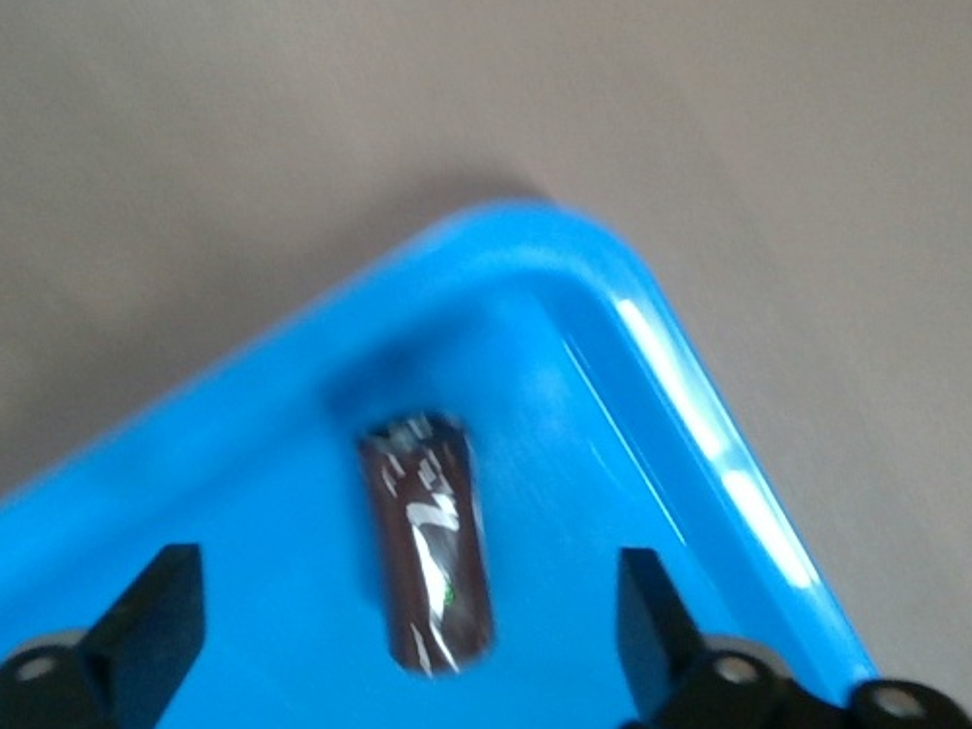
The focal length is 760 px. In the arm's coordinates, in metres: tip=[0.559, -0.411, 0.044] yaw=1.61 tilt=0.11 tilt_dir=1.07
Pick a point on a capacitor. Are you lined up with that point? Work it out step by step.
Capacitor: at (428, 541)
Where the gripper would land: (407, 543)
Gap right in the picture: about 0.005 m
Gap up in the picture: about 0.001 m
Picture right, in the arm's axes = (cos(yaw), sin(yaw)) = (cos(1.61), sin(1.61)) = (-0.039, 0.999)
Picture up, in the arm's axes = (-sin(yaw), cos(yaw)) = (-0.999, -0.039)
Move = gap right * picture right + gap up * picture up = 0.005 * (-0.039, 0.999) + 0.001 * (-0.999, -0.039) = (-0.001, 0.005) m
Goal = tip + move = (0.559, -0.411) + (-0.001, 0.005) = (0.558, -0.406) m
Length of the move = sqrt((-0.001)^2 + 0.005^2) = 0.005 m
Lined up (within 0.02 m)? 0.005 < 0.02, so yes
